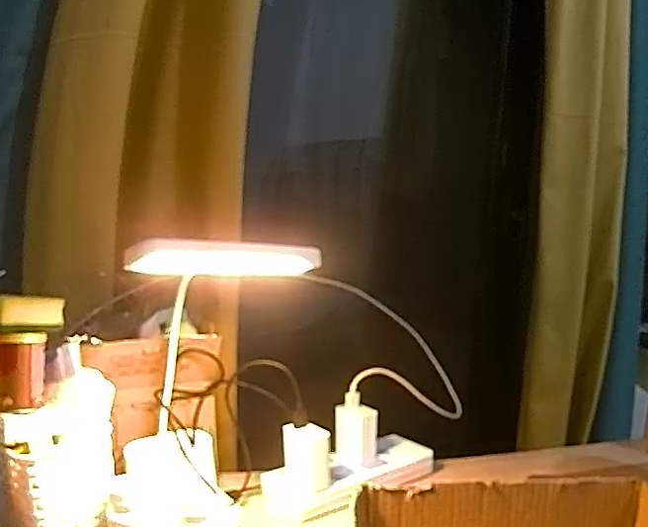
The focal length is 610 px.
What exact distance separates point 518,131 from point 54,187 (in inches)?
37.72

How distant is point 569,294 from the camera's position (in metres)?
1.10

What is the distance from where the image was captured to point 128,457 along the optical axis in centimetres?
52.7

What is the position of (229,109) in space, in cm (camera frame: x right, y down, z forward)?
(-11.4, -17.8, 68.0)

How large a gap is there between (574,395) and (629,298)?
251mm

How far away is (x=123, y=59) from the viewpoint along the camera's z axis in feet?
2.04

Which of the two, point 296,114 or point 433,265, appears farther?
point 433,265

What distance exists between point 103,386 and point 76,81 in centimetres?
33.1

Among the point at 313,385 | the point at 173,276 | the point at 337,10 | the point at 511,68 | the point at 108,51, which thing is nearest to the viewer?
the point at 108,51

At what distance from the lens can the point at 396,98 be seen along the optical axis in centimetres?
124.7

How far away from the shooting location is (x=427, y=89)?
1281 mm

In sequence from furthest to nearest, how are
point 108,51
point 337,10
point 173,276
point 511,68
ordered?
point 511,68 > point 337,10 > point 173,276 > point 108,51

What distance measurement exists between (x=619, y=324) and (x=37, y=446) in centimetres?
114.1

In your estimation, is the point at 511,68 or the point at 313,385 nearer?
the point at 313,385

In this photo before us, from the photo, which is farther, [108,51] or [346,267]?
[346,267]

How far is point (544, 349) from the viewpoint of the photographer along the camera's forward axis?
1.10m

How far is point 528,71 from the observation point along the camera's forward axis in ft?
3.99

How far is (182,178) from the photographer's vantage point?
71.0cm

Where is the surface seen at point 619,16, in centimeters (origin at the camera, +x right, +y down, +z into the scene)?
(56.7, -55.2, 109.4)

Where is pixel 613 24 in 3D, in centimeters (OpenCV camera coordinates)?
(55.1, -52.7, 109.1)

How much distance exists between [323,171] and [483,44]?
0.53m

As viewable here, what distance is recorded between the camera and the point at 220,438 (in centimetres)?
71.1

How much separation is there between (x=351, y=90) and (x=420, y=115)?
177mm
